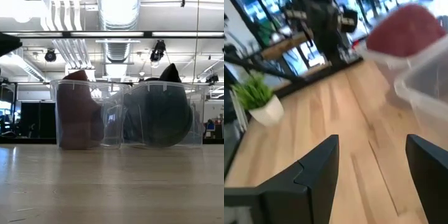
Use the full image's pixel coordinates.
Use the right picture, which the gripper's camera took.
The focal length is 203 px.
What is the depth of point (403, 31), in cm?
37.0
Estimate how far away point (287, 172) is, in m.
0.067
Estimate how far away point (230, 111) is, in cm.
77.9
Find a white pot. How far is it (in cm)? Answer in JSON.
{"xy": [265, 110], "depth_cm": 59.2}
